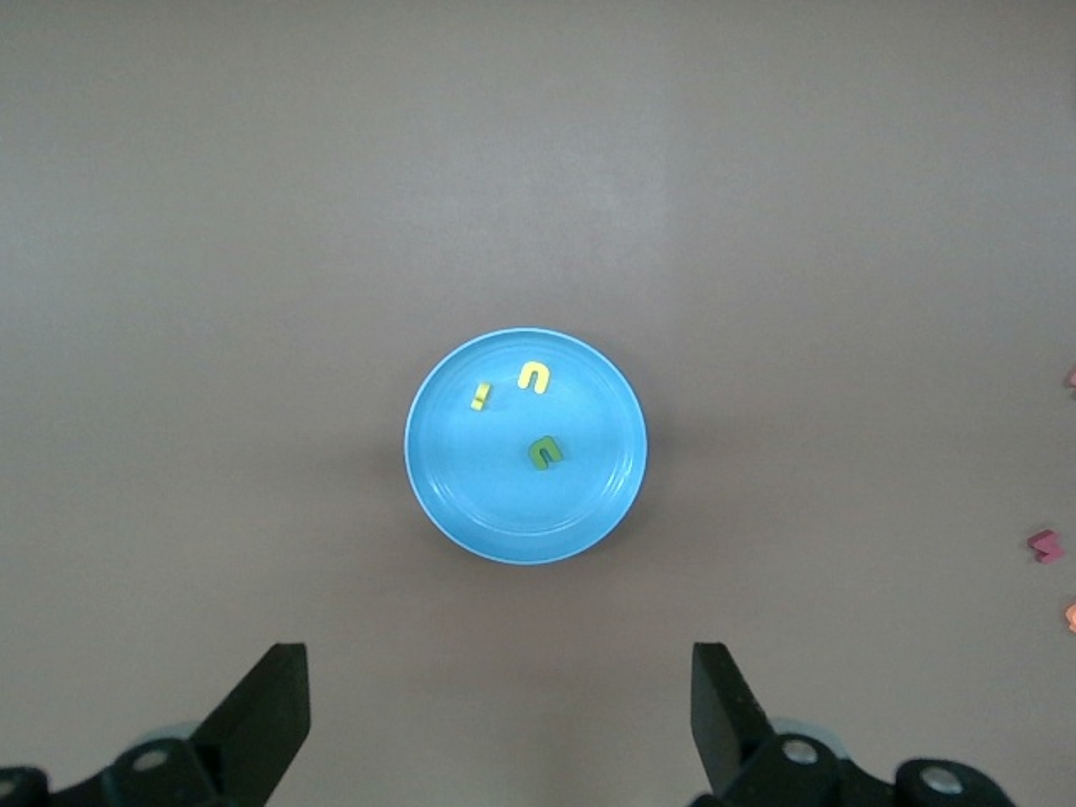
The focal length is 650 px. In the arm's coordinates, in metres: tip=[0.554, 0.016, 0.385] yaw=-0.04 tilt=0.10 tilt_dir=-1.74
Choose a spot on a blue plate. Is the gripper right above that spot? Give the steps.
Blue plate: at (525, 474)
Where the gripper would land: (537, 398)
Error right in the picture: about -0.010 m
Error up in the picture: about -0.065 m
Picture right, in the arm's axes = (cos(yaw), sin(yaw)) = (cos(-0.04), sin(-0.04)) = (0.999, -0.040)
Picture up, in the arm's axes = (-sin(yaw), cos(yaw)) = (0.040, 0.999)
Move = error right * picture right + error up * picture up = -0.010 * (0.999, -0.040) + (-0.065) * (0.040, 0.999) = (-0.013, -0.065) m
Goal = tip + move = (0.554, 0.016) + (-0.013, -0.065) = (0.541, -0.049) m
Distance to move = sqrt((-0.013)^2 + (-0.065)^2) = 0.066 m
Lined up (within 0.02 m)? 0.066 >= 0.02, so no
